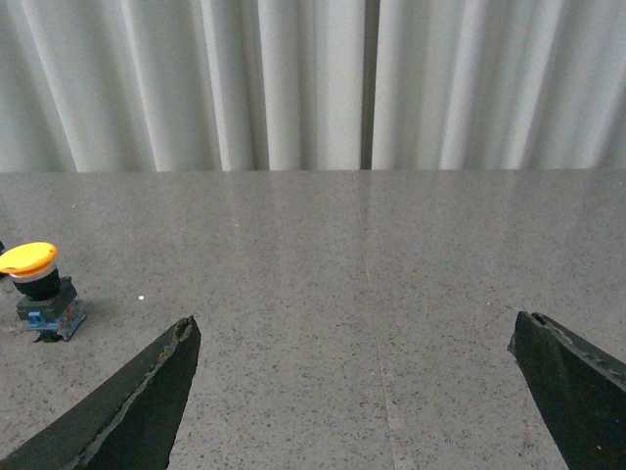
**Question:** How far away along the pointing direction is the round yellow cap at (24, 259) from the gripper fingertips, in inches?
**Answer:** 6.5 in

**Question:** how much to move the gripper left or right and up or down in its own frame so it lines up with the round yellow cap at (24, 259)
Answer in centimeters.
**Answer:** left 22.4 cm / down 8.8 cm

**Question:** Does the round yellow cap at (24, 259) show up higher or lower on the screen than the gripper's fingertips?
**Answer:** higher

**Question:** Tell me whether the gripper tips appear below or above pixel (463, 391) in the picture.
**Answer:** above

